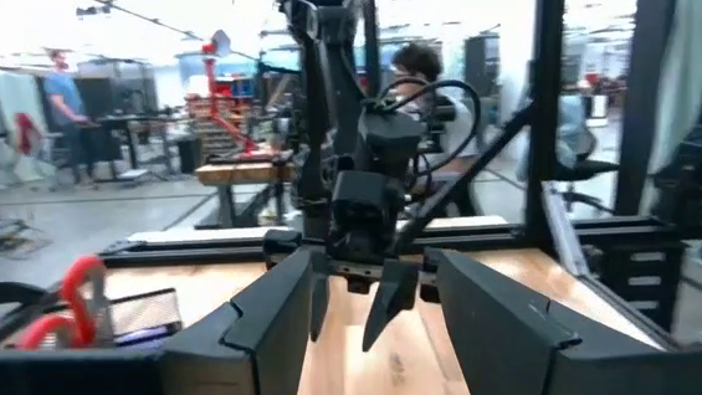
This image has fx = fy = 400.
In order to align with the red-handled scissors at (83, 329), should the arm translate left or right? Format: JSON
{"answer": "left"}
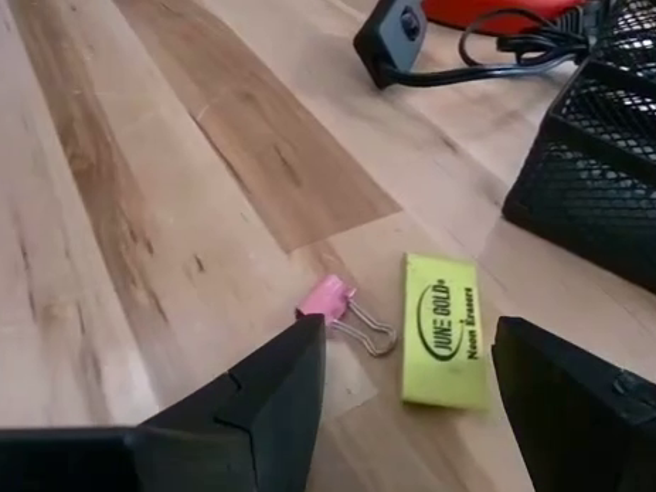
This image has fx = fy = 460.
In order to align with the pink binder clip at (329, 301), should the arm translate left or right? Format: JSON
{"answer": "left"}
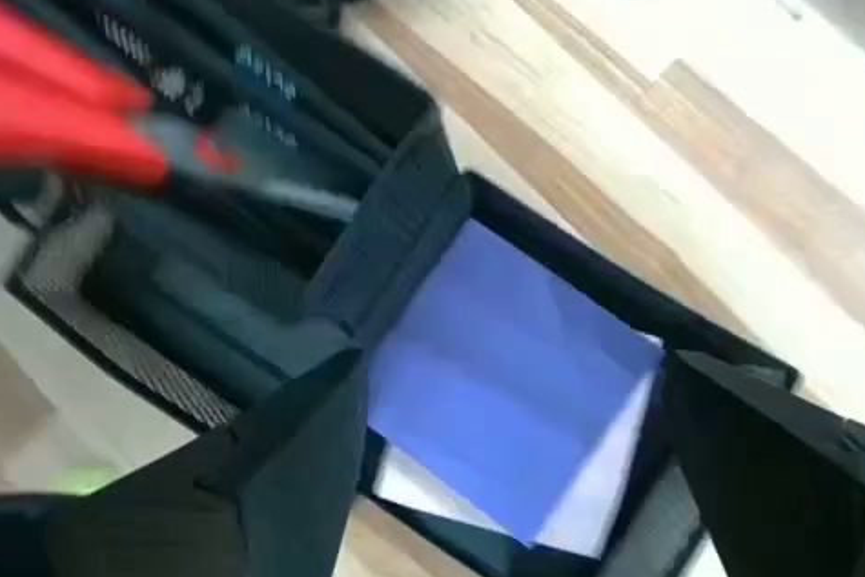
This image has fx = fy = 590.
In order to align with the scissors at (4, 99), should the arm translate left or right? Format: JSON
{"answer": "left"}
